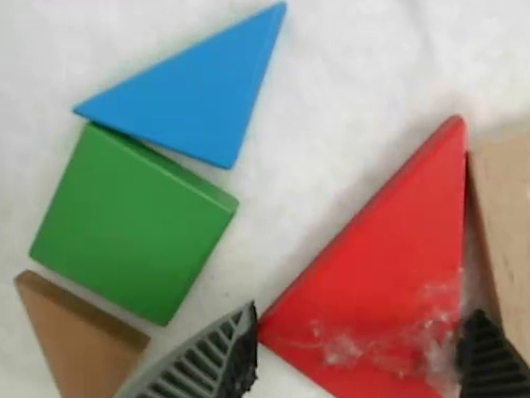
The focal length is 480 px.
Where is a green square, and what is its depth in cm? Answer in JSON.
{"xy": [132, 225], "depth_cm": 10.2}
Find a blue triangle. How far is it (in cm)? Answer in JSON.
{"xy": [189, 105], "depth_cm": 9.4}
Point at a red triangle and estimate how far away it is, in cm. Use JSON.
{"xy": [353, 323], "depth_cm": 11.5}
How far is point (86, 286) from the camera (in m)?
0.108
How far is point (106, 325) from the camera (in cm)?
11.6
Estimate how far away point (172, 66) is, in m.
0.092
